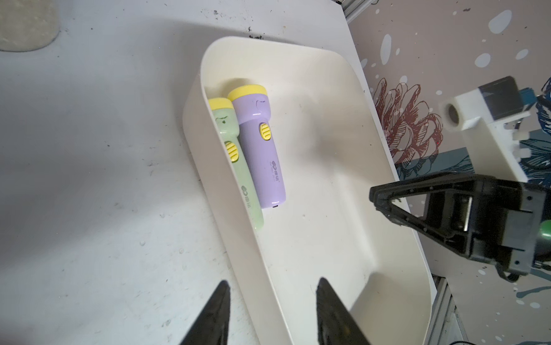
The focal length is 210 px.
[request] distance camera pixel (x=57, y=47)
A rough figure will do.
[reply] The camera is 16 centimetres from pixel (x=57, y=47).
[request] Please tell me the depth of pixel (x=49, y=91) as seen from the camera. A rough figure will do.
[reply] About 15 centimetres.
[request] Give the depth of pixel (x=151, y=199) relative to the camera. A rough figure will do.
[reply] Maybe 18 centimetres.
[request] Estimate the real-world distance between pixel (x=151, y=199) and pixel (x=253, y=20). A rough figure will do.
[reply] The distance is about 28 centimetres.
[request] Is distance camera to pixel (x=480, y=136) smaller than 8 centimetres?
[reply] Nope
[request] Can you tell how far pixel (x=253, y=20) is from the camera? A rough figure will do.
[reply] 31 centimetres.
